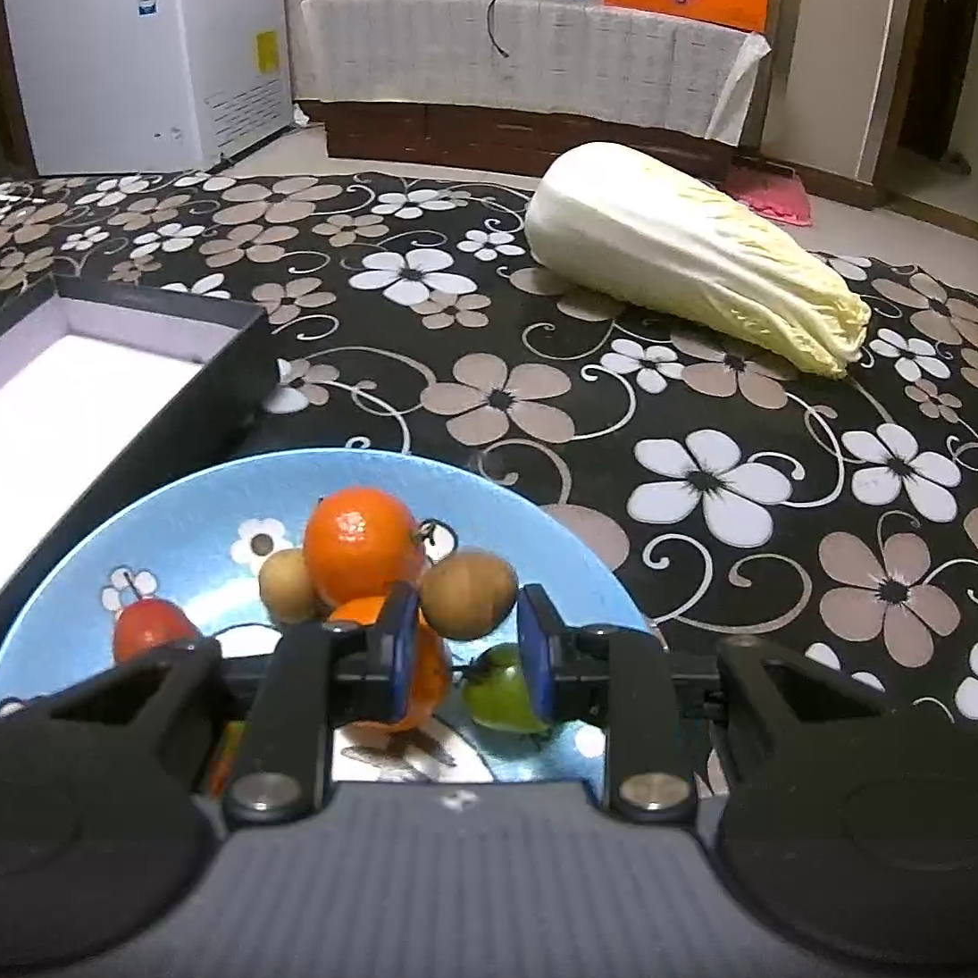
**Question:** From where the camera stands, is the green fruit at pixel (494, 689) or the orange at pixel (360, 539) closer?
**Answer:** The green fruit.

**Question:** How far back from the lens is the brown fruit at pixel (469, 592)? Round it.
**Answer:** 5 inches.

